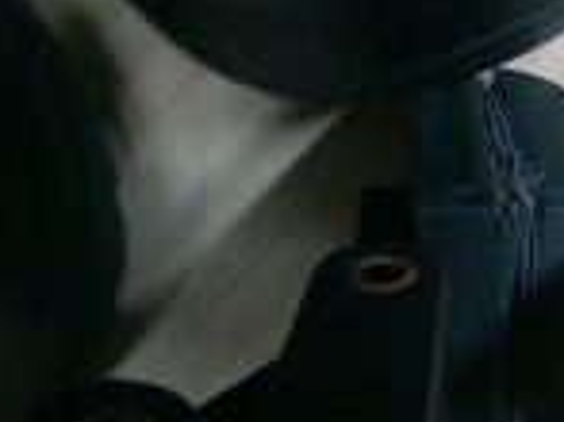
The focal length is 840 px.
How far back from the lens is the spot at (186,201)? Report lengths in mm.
The spot at (186,201) sits about 121 mm away.
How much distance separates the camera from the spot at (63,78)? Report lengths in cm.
The spot at (63,78) sits about 12.2 cm away.
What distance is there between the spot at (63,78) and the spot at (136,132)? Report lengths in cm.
Best guess: 1.2 cm.
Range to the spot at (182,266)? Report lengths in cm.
12.1 cm from the camera.
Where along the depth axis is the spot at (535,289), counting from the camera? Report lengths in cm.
Somewhere near 7.8 cm.
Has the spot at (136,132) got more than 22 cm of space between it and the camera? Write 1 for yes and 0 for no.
0
